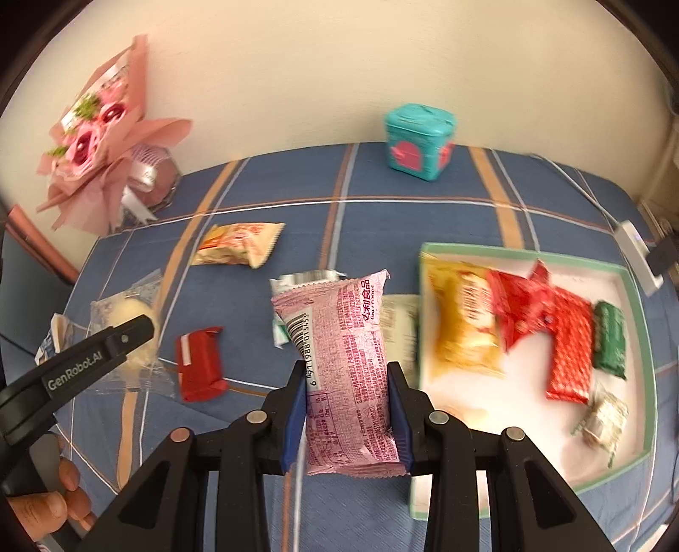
how far away is point <179, 238> from the camera in this shot
Use millimeters. Say it as you would aloud. three hundred thirty-four millimetres
Estimate the real-world distance between point <356, 463> and point <314, 385>. Use millimeters. Say it as you would aloud. forty-one millimetres
At what distance from the camera does point <314, 385> appear? Use millimeters. Say it as you would aloud. one hundred three millimetres
Please compute the straight-line distance between point <456, 114> and point <439, 177>. Use millimeters. Say it as you would aloud. one hundred thirty-three millimetres
How far is point <356, 463> from where the picture was taken? Use millimeters. Say it as you would aloud. ninety-nine millimetres
Report the depth value at point <456, 114>. Use millimeters. Say it as you would aloud. three hundred four millimetres
Range to point <225, 91>? Use millimeters. Say it as you would aloud. two hundred ninety-three millimetres
Do you think point <303, 455> or point <439, 177> is closer to the camera? point <303, 455>
